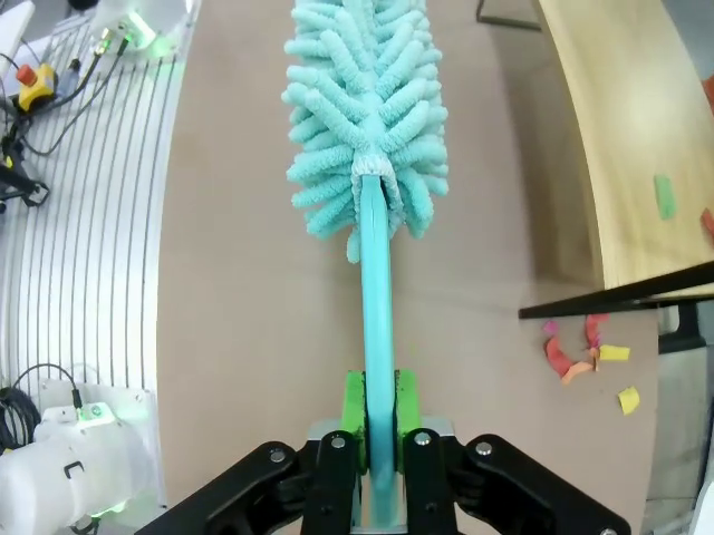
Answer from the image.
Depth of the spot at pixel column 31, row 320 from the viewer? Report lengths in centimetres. About 55.1 cm.
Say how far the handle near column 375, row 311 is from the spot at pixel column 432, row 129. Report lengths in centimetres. About 6.7 cm.
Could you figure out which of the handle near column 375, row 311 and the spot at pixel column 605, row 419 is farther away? The spot at pixel column 605, row 419.
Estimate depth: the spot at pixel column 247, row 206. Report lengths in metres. About 0.425 m.
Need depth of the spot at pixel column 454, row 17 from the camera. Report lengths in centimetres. About 45.8 cm.
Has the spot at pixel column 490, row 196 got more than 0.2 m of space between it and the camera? Yes.
